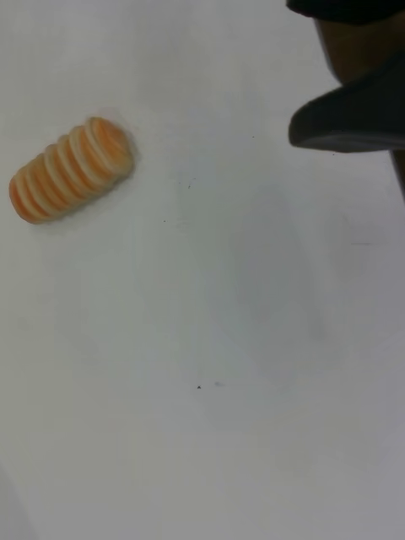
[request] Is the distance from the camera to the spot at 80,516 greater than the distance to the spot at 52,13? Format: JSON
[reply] {"result": true}
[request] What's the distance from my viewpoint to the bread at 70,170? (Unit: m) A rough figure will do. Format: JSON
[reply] {"result_m": 0.49}
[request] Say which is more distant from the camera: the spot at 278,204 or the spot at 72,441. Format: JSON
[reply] {"result": "spot at 72,441"}
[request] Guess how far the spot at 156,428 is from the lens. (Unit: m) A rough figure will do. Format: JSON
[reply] {"result_m": 0.53}
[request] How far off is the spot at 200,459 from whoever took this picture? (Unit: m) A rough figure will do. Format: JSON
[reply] {"result_m": 0.52}
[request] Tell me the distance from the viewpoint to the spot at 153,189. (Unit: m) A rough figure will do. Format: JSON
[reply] {"result_m": 0.50}
